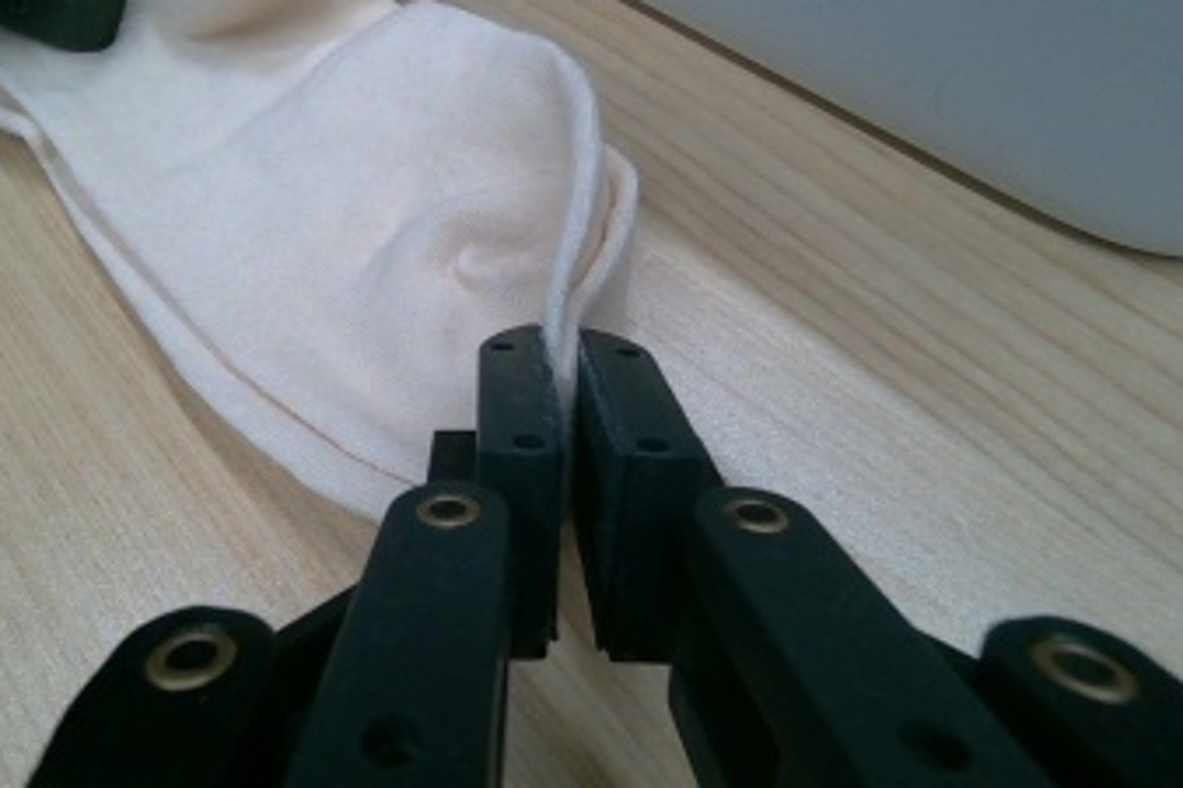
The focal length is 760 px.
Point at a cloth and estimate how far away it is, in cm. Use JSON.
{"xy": [344, 183], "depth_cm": 13.7}
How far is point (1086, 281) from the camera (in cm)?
12.2
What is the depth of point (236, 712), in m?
0.053
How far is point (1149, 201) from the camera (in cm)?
11.2
